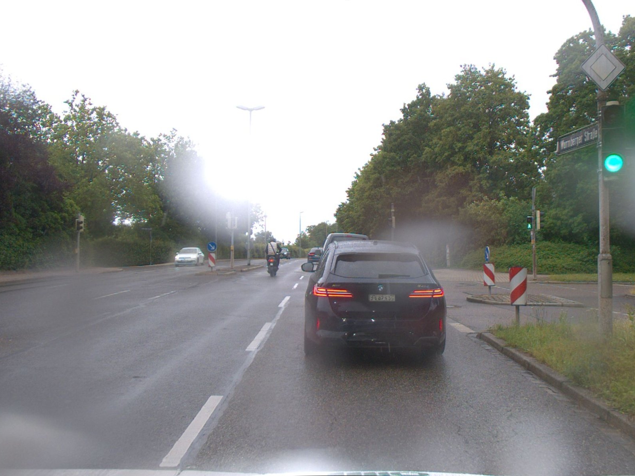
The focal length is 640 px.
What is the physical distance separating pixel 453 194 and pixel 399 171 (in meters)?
5.86

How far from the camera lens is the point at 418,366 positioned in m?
7.51

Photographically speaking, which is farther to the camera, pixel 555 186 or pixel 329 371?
pixel 555 186

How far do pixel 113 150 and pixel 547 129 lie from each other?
3836 cm

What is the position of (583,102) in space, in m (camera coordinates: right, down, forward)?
(15.47, -7.51, 36.60)

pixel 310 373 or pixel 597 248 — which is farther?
pixel 597 248

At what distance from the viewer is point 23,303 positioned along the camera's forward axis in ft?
50.7

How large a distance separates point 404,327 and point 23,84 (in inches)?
1109

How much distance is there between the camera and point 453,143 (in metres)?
47.8

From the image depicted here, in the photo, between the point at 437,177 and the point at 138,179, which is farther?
the point at 138,179

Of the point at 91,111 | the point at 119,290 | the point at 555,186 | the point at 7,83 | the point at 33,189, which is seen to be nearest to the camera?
the point at 119,290

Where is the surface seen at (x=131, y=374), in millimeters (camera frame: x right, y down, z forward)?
(-2123, 1492, 7439)

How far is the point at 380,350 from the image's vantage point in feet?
24.5

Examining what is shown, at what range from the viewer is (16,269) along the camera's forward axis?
30340mm

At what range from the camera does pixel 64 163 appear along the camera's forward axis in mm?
56222

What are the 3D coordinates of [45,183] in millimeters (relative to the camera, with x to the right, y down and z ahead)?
(-13486, -2596, 32437)

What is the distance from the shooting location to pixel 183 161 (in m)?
67.9

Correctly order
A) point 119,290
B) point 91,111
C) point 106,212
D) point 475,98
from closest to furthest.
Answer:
point 119,290
point 475,98
point 91,111
point 106,212

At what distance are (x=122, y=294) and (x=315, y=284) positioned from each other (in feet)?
38.5

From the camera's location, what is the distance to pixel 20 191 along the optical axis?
103 feet

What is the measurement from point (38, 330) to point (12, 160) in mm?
20109

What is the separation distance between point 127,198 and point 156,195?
8083mm

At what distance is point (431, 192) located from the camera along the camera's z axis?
4937 centimetres
